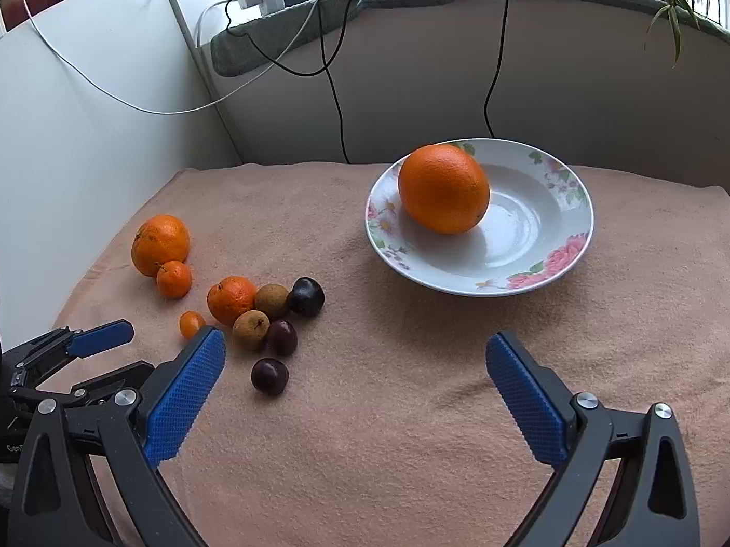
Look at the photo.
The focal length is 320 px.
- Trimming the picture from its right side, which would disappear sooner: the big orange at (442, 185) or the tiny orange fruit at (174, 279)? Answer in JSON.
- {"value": "the big orange"}
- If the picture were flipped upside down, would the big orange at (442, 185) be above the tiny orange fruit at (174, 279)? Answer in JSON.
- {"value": "no"}
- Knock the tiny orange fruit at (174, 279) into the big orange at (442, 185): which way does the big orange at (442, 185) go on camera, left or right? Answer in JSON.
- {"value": "right"}
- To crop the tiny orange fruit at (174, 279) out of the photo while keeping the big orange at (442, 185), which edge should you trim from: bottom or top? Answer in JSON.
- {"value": "bottom"}
